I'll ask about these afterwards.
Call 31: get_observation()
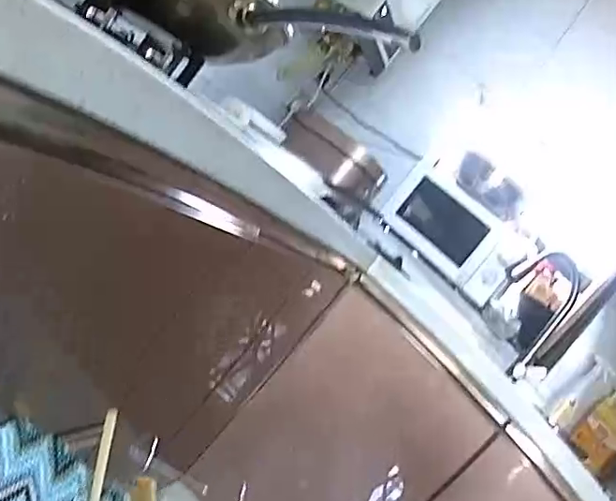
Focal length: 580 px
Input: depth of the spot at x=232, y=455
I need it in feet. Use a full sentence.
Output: Relative to the camera, the spot at x=232, y=455 sits at a depth of 4.2 feet.
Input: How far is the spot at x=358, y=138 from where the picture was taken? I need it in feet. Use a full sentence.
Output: From the viewpoint of this photo, the spot at x=358, y=138 is 6.0 feet away.
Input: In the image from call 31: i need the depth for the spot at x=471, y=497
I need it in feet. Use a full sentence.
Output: The range from the camera to the spot at x=471, y=497 is 3.7 feet.
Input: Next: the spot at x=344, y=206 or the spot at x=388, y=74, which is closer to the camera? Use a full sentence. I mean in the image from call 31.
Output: Between the spot at x=388, y=74 and the spot at x=344, y=206, the nearer to the camera turns out to be the spot at x=344, y=206.
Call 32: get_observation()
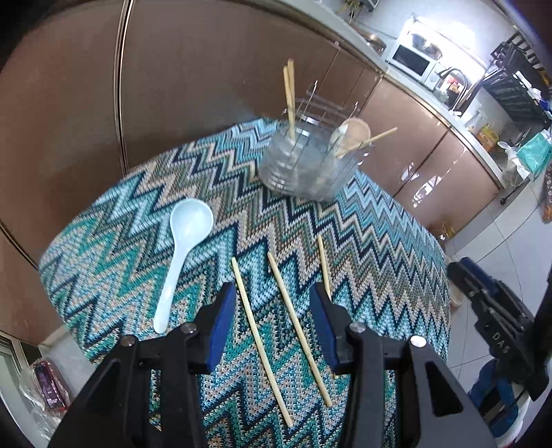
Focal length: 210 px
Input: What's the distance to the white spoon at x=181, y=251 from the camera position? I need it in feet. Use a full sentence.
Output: In camera coordinates, the white spoon at x=181, y=251 has a depth of 0.7 feet.
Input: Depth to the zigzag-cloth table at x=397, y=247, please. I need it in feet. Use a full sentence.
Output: The camera sees the zigzag-cloth table at x=397, y=247 at a depth of 1.2 feet.
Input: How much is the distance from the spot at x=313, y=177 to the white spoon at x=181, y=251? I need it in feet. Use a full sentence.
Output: Measured in 3D, the distance from the spot at x=313, y=177 to the white spoon at x=181, y=251 is 0.7 feet.
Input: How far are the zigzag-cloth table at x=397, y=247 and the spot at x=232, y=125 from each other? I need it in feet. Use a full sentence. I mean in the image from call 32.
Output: The Euclidean distance from the zigzag-cloth table at x=397, y=247 to the spot at x=232, y=125 measures 1.4 feet.
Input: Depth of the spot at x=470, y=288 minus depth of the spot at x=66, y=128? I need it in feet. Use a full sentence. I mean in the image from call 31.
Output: The depth gap between the spot at x=66, y=128 and the farther spot at x=470, y=288 is 4.5 feet.
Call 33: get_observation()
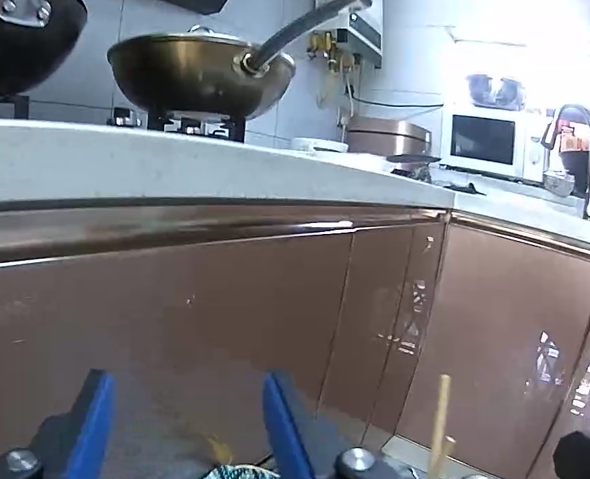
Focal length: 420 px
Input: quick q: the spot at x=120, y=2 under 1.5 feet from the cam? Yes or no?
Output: no
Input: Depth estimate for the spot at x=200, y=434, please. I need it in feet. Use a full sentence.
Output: The camera's distance to the spot at x=200, y=434 comes out to 1.2 feet.
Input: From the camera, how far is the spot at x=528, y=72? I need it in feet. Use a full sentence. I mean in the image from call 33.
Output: The depth at the spot at x=528, y=72 is 4.5 feet.
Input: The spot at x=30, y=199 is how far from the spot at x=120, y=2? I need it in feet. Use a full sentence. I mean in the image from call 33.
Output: The direct distance between the spot at x=120, y=2 and the spot at x=30, y=199 works out to 2.6 feet.
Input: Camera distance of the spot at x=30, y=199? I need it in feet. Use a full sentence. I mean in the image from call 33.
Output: Measured from the camera, the spot at x=30, y=199 is 0.6 feet away.
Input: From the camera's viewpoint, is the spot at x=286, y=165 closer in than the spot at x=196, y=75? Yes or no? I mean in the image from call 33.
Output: yes
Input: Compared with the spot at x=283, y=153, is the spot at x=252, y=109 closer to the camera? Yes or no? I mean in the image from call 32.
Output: no
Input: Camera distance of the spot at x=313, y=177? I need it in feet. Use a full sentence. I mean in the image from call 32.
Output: In camera coordinates, the spot at x=313, y=177 has a depth of 1.0 feet.
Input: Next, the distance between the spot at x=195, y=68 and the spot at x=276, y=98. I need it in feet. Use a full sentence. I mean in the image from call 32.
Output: The spot at x=195, y=68 and the spot at x=276, y=98 are 0.8 feet apart.
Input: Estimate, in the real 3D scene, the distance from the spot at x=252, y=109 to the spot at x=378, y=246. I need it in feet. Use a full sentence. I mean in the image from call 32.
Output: The segment joining the spot at x=252, y=109 and the spot at x=378, y=246 has a length of 1.3 feet.
